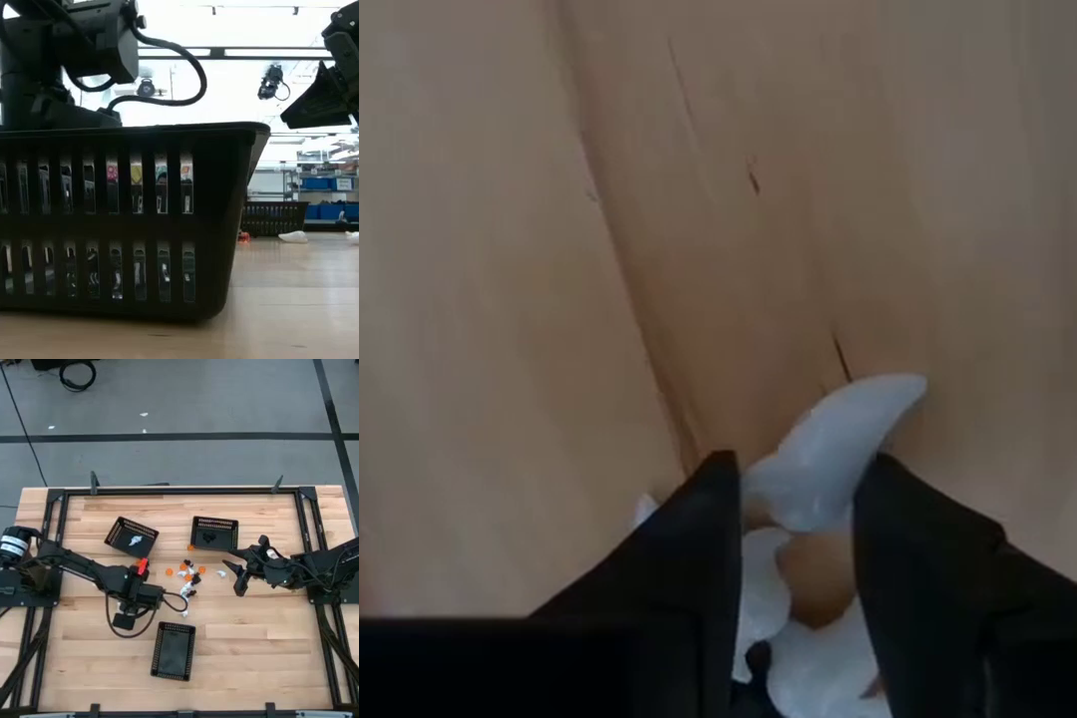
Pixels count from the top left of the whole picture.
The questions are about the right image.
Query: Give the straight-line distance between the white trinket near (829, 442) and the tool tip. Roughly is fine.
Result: The fingertips are 1 cm from the white trinket near (829, 442).
